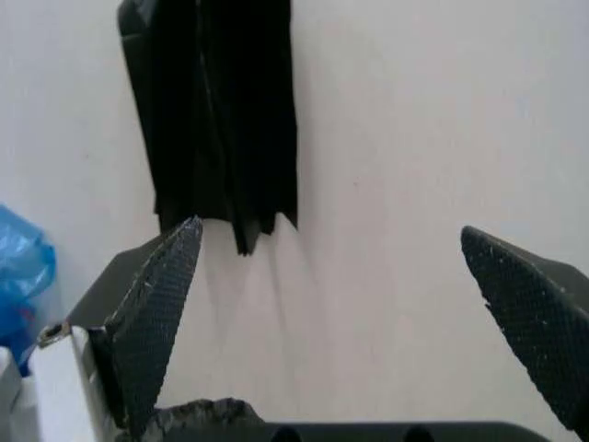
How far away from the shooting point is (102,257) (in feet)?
2.02

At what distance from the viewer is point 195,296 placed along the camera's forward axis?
60.1cm

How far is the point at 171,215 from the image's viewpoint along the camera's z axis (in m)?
0.53

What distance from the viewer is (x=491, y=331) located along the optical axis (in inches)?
20.37

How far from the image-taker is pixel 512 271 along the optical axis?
9.4cm

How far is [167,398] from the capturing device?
2.220 feet

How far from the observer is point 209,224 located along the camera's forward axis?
0.56m
